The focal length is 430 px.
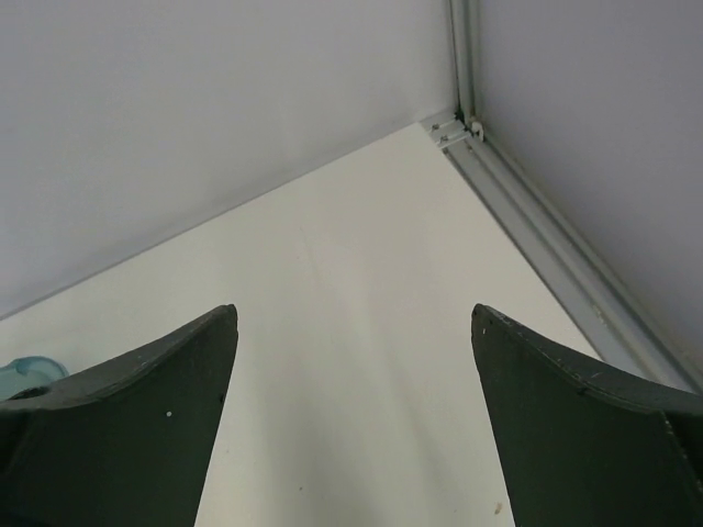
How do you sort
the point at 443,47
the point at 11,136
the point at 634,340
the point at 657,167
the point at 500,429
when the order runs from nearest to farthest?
the point at 500,429
the point at 657,167
the point at 634,340
the point at 11,136
the point at 443,47

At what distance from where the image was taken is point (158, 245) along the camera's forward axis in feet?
2.130

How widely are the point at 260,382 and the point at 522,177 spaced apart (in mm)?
417

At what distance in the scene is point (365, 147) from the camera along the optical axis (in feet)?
2.098

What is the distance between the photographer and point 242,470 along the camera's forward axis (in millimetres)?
434

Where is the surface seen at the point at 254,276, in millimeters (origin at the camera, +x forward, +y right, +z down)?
(564, -134, 13)

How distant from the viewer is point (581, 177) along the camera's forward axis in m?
0.465

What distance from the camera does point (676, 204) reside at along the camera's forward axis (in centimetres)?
35.4

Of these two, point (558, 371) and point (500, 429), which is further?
point (500, 429)

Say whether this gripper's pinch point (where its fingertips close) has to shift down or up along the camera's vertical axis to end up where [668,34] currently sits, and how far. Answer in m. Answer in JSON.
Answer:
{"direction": "up", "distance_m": 0.177}

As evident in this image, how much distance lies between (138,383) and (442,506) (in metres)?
0.362

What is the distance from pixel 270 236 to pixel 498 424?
50.3 centimetres

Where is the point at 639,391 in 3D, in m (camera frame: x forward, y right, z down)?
(0.074, 0.050, 0.022)

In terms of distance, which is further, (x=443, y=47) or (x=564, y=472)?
(x=443, y=47)

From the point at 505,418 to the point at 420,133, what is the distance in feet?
1.839

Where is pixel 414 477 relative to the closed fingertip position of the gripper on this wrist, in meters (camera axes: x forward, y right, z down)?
(0.239, 0.054, 0.175)

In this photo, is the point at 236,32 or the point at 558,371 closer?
the point at 558,371

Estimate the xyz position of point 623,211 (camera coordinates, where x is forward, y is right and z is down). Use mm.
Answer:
(422, 265, -54)

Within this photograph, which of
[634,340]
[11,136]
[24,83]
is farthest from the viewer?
[11,136]

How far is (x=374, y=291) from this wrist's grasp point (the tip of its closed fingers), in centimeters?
35.5

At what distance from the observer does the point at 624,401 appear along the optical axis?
0.068 meters

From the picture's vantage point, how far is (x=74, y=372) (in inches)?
22.07

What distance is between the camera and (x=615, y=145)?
0.393 m

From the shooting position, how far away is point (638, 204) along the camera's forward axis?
397mm

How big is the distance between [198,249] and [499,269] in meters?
0.412

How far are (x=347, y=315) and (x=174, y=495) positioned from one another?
1.306 ft

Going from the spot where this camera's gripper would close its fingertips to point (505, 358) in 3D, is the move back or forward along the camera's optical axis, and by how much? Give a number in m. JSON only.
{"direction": "back", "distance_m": 0.034}
